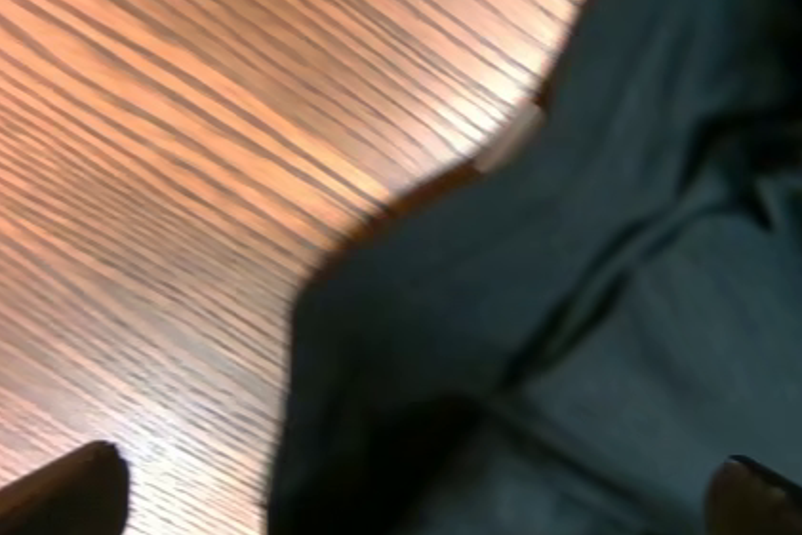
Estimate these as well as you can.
To grasp the garment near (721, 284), the jaws have to slide right.
The garment lies at roughly 0.199 metres from the camera.
